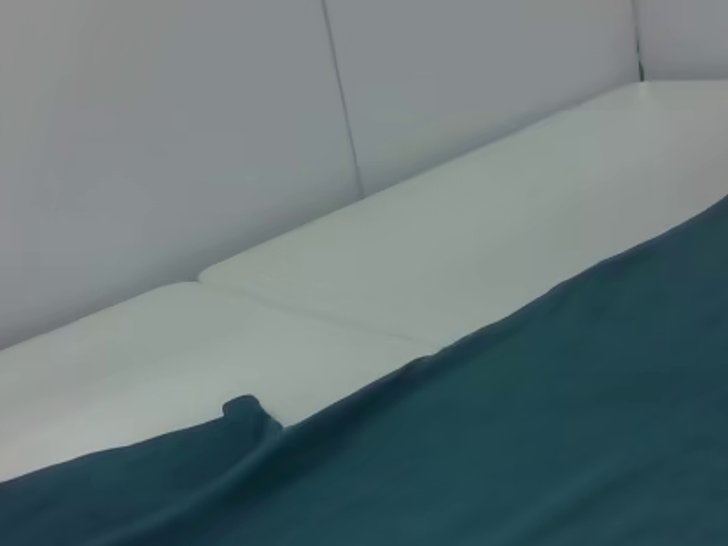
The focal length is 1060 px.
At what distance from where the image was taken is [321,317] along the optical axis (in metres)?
0.746

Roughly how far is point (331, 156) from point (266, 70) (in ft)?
0.353

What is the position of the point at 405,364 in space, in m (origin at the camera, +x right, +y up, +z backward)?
(0.024, -0.054, -0.621)

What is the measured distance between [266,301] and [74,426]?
0.644ft

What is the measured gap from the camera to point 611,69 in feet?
3.891

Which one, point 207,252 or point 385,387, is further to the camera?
point 207,252

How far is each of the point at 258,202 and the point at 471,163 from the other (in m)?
0.229

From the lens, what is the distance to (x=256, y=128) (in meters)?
0.938

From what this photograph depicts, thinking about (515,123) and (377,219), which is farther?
(515,123)

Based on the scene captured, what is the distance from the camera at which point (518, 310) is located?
2.229 feet

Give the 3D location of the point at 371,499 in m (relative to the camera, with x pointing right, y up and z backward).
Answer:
(0.004, -0.106, -0.492)

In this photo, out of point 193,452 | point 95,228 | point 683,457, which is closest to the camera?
point 683,457

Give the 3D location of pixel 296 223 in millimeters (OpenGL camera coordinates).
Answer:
(-63, 47, -987)

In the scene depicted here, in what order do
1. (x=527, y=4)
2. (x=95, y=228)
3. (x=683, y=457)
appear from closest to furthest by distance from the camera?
1. (x=683, y=457)
2. (x=95, y=228)
3. (x=527, y=4)

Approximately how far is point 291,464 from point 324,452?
2.1 centimetres

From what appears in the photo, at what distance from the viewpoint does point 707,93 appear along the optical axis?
1105 mm

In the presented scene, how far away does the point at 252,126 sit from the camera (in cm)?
93.7

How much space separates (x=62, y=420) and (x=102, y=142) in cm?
27.7

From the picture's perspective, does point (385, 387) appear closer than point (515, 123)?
Yes

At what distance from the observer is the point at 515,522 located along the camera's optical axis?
455mm

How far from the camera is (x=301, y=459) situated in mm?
532

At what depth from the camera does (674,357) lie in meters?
0.576

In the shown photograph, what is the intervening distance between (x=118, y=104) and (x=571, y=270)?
1.267ft
